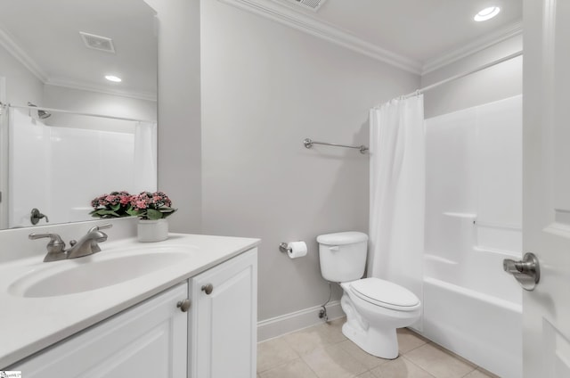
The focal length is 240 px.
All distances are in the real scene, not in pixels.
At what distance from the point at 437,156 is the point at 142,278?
2466 millimetres

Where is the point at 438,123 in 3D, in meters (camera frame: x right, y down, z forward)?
(1.44, -0.61, 2.20)

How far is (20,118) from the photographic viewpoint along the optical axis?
2.92 ft

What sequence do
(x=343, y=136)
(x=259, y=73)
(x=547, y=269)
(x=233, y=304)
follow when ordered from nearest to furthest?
(x=547, y=269)
(x=233, y=304)
(x=259, y=73)
(x=343, y=136)

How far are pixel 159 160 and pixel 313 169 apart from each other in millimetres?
1084

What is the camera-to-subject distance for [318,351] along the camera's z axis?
157 centimetres

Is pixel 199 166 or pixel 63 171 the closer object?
pixel 63 171

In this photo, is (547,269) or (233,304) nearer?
(547,269)

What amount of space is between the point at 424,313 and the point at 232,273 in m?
1.57

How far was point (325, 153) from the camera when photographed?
1.94 meters

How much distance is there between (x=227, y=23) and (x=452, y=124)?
6.69 feet

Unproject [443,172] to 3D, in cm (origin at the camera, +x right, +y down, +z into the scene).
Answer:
(147, -15, 218)

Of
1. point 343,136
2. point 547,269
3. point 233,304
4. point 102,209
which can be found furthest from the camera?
point 343,136

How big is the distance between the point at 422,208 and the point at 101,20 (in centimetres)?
222

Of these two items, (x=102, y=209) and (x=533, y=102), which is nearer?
(x=533, y=102)

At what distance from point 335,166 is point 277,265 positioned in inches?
36.4

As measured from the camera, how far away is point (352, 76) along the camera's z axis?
207cm

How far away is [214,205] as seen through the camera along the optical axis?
1508 millimetres

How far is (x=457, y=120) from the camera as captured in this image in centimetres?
209

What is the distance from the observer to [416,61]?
7.82ft

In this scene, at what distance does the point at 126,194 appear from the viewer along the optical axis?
3.95 feet

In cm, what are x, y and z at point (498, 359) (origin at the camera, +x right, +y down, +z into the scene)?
(122, 97, 134)

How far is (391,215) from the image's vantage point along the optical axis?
1.89m
